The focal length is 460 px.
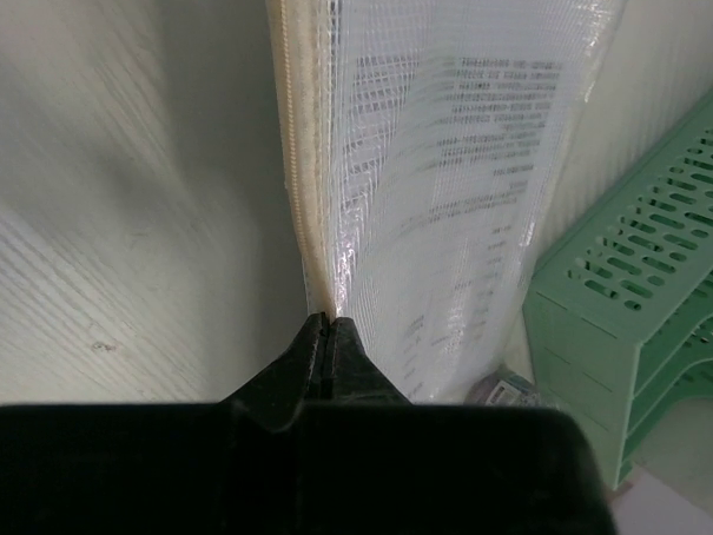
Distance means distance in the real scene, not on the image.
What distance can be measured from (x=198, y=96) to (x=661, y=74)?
32.8 centimetres

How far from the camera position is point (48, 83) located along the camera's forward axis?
124 millimetres

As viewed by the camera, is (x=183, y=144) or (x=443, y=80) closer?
(x=183, y=144)

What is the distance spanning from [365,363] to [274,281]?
0.358 ft

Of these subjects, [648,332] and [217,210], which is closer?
[217,210]

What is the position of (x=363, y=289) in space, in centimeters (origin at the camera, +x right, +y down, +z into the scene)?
(0.3, 1.1, 22.8)

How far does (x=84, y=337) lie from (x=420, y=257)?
16.1 cm

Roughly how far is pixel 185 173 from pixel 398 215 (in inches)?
4.06

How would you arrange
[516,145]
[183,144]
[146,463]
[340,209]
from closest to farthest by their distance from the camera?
[146,463], [183,144], [340,209], [516,145]

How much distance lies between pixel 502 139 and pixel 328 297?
0.158 metres

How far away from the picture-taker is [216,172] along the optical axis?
164 millimetres

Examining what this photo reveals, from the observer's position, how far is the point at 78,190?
0.460 ft

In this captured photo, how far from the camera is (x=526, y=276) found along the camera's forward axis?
1.086 feet

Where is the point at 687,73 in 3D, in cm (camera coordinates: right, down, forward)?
(24.8, -14.5, 34.8)

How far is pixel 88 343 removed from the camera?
0.164 metres

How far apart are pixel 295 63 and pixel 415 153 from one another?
92 mm

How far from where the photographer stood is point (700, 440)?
44.1 cm

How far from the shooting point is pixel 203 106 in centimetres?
15.1

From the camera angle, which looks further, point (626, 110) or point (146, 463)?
point (626, 110)

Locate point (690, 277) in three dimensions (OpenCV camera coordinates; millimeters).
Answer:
(212, 6, 293)

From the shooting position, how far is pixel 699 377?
471 millimetres

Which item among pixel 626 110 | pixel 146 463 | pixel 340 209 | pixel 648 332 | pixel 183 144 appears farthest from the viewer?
pixel 626 110

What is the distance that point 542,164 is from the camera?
0.283 m
